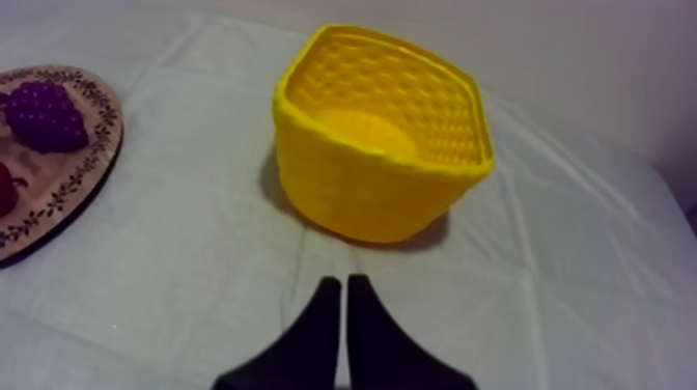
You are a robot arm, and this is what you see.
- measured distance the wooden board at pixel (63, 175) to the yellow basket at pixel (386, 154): 11 in
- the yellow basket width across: 6 in
